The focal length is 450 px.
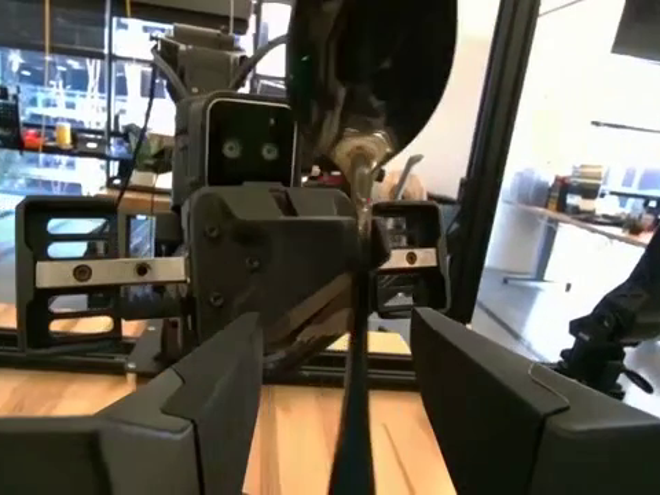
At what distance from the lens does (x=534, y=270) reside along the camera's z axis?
3895 millimetres

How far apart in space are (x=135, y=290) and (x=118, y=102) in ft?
13.312

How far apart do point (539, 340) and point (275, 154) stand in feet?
10.026

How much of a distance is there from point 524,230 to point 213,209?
3991 millimetres

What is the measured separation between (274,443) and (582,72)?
166.90 inches

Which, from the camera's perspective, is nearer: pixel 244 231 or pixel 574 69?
pixel 244 231

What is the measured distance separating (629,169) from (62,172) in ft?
15.605

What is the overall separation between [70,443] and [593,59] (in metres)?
4.571

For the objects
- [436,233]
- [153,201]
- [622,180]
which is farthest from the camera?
[622,180]

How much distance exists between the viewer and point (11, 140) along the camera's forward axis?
3.356m

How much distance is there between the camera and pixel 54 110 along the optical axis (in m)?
3.572

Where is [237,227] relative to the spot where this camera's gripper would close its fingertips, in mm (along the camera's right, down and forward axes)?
(-36, -28, 54)

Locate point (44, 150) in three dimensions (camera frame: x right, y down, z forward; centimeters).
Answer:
(-230.1, -78.3, 340.1)

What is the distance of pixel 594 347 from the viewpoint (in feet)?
2.137

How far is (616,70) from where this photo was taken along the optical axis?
3.807 m

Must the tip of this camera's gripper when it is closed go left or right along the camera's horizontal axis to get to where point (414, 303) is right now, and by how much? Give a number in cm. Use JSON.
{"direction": "right", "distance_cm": 4.0}

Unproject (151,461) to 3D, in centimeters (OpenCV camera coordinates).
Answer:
(-1.8, 2.2, 4.3)

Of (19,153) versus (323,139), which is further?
(19,153)

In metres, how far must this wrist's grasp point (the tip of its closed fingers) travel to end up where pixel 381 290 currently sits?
0.110

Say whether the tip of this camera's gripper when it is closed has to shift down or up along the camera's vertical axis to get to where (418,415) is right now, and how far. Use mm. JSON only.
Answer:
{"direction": "down", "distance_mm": 191}

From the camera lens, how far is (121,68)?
3603 mm

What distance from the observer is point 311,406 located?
54.8 cm

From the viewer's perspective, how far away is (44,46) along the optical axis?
3.509 meters

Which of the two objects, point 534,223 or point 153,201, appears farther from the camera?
point 534,223

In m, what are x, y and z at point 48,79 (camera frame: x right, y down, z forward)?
(-2.358, -1.414, 3.539)

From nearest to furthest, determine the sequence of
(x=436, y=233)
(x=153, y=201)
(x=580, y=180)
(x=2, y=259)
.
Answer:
(x=436, y=233), (x=153, y=201), (x=2, y=259), (x=580, y=180)

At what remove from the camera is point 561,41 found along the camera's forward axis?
3.720 m
